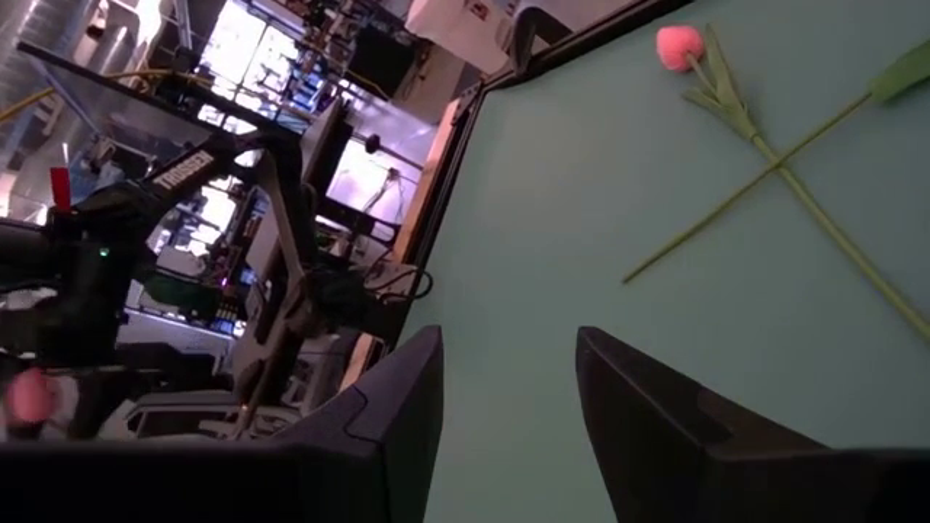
(1) how far in front of the tool tip is the leaf at <895, 86>, along the approach
Report lengths in millimeters. Roughly is fine. Reply in plain English.
Solution: 175 millimetres ahead.
(2) is the leaf at <895, 86> left of the jaws
Return a boolean.
Solution: false
(3) If you want to line up with the stem at <858, 103>, is it a left or a right move? Reply in plain English.
Solution: My answer: right.
(4) In the approach direction, what's the distance between the fingertips and the stem at <858, 103>? Report lengths in millimeters. Roughly is fine. Reply in plain English.
Solution: Close to 191 millimetres.
